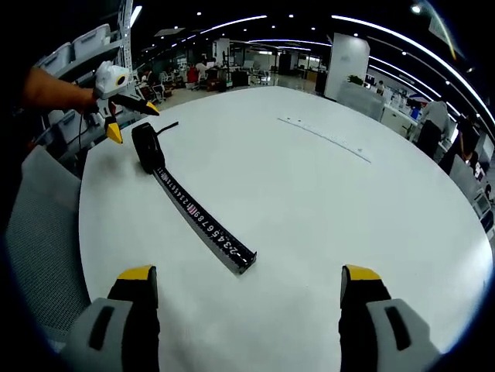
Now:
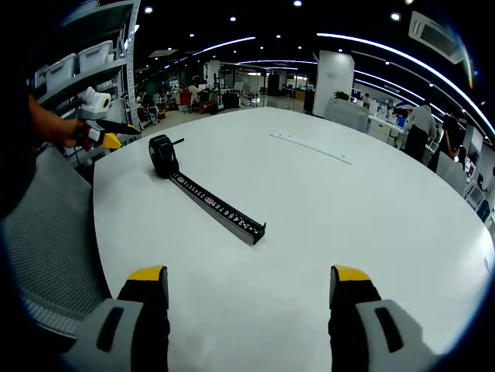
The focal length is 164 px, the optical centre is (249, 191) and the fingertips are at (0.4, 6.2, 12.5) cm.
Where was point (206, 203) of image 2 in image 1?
[188, 212]
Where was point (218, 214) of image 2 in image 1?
[200, 229]
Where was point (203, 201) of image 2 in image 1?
[185, 210]
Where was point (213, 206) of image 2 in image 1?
[196, 217]
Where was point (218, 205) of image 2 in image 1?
[201, 217]
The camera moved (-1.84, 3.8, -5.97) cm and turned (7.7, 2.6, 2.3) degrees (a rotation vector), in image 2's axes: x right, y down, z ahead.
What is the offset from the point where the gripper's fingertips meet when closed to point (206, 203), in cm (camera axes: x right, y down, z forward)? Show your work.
In image 1: (188, 212)
Lens distortion: small
Corrected for the turn = (188, 212) rotated by (-7.7, -2.6, -2.3) degrees = (179, 238)
Parallax in y = 238 − 203 = 35 px
Pixels from centre = 238 − 191 = 47 px
Depth = (focal length × move down − pixels from centre × move ahead) ÷ parallax = (164 × 3.8 − 47 × (-5.97)) ÷ 35 = (623.2 − (-280.59)) ÷ 35 = 903.79 ÷ 35 = 25.8 cm
Right of the camera = (x − centre x) × depth ÷ focal length = (206 − 249) × 25.8 ÷ 164 = -6.8 cm
Down from the camera = (y − centre y) × depth ÷ focal length = (203 − 191) × 25.8 ÷ 164 = 1.9 cm
Offset = (right, down, depth) − fingertips = (-6.8, 1.9, 25.8) − (0.4, 6.2, 12.5) = (-7.2, -4.3, 13.3) cm
Between the fingers? no
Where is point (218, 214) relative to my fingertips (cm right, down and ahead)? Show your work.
In image 1: (200, 229)
Lens distortion: small
Corrected for the turn = (200, 229) rotated by (-7.7, -2.6, -2.3) degrees = (192, 256)
Parallax in y = 256 − 214 = 42 px
Pixels from centre = 256 − 191 = 65 px
Depth = (focal length × move down − pixels from centre × move ahead) ÷ parallax = (164 × 3.8 − 65 × (-5.97)) ÷ 42 = (623.2 − (-388.05)) ÷ 42 = 1011.25 ÷ 42 = 24.1 cm
Right of the camera ≈ -4.7 cm
Down from the camera ≈ 3.3 cm
Offset = (right, down, depth) − fingertips = (-4.7, 3.3, 24.1) − (0.4, 6.2, 12.5) = (-5.1, -2.9, 11.6) cm
Between the fingers? no
